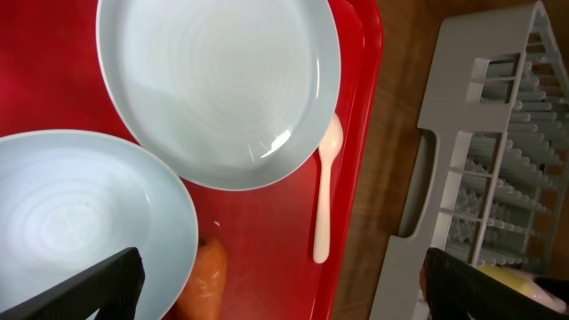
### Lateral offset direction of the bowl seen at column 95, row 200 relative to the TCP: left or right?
left

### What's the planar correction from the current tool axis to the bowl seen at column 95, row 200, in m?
left 0.114 m / down 0.025 m

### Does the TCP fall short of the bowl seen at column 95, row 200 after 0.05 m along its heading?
yep

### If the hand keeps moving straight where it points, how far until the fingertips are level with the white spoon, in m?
about 0.191 m

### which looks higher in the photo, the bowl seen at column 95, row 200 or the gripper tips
the bowl seen at column 95, row 200

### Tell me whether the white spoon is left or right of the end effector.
right

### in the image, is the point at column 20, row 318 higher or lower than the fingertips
lower

